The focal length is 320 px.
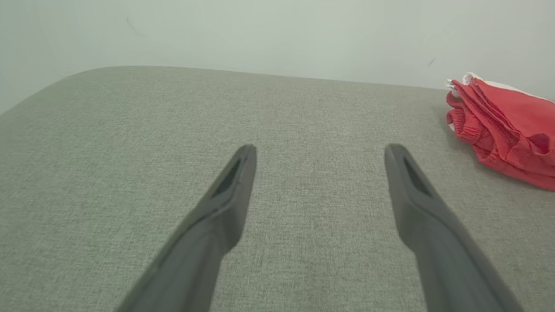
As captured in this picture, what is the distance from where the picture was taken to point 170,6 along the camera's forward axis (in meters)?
0.600

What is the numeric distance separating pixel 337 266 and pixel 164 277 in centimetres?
15.9

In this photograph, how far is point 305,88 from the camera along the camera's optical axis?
0.424m

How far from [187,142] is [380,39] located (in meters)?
0.456

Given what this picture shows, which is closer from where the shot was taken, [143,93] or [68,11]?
[143,93]

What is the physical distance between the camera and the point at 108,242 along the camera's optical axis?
0.225 m

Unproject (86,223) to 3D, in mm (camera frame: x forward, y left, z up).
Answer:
(237, 132, -47)

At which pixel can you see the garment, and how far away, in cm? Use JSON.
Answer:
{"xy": [537, 139], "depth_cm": 23.9}

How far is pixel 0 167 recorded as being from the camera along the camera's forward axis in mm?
294

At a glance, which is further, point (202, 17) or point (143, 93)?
point (202, 17)

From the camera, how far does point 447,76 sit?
613 mm

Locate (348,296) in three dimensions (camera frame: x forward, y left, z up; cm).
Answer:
(19.0, -4.4, -8.5)

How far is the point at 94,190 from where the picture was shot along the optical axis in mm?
262

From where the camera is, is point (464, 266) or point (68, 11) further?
point (68, 11)

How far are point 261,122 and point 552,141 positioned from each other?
26.4cm

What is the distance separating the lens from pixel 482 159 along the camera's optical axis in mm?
269

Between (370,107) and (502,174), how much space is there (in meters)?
0.162

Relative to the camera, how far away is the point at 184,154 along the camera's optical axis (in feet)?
0.963
